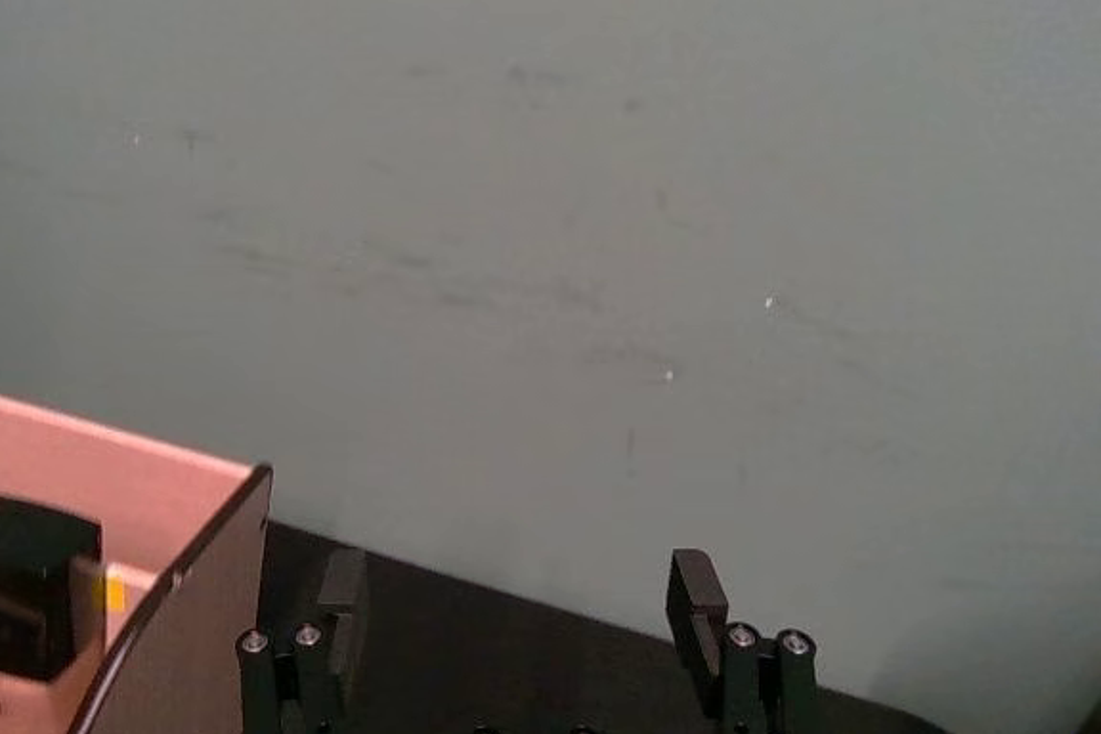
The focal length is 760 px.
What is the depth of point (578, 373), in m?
0.410
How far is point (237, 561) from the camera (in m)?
0.266
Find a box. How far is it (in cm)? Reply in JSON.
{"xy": [180, 513], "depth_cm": 28.5}
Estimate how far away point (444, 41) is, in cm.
36.5
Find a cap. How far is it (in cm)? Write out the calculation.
Pixel: (16, 572)
Opposite edges: (16, 499), (16, 673)
Size in pixels = 673 - 499 = 174 px
Real size ≈ 4.9 cm
Distance from the camera = focal length · real size / size in pixels = 760 · 4.9 / 174 = 21.4 cm
